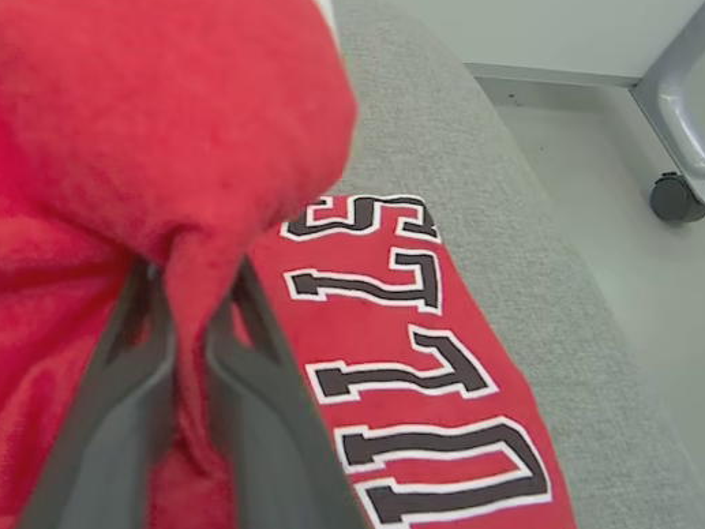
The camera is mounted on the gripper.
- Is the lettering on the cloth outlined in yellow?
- No, the lettering is outlined in white.
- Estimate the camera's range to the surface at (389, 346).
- 21.3 cm
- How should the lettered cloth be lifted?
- Pinch a fold of the soft fabric and lift it gently so it doesn't snag or slip.
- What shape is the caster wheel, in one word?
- Round
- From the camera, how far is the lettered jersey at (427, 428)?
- 19.9 cm
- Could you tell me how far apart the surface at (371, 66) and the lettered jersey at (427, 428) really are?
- 20.4 cm
